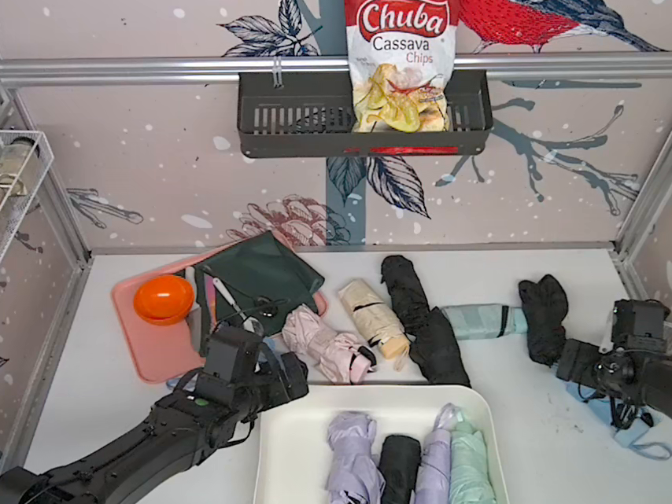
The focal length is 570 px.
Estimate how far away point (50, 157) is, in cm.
94.5
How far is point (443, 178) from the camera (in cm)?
117.4
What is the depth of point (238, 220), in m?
1.232
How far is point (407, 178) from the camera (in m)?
1.176
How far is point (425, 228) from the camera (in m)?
1.251
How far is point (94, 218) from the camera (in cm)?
122.2
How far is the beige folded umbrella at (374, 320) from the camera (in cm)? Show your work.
Edge pixels: (344, 284), (403, 357)
Actual span ~ 18.3 cm
Span in pixels = sqrt((403 - 344)**2 + (357 - 284)**2) = 94 px
Distance from the camera = focal length * actual span / span in pixels = 570 * 18.3 / 94 = 111.0 cm
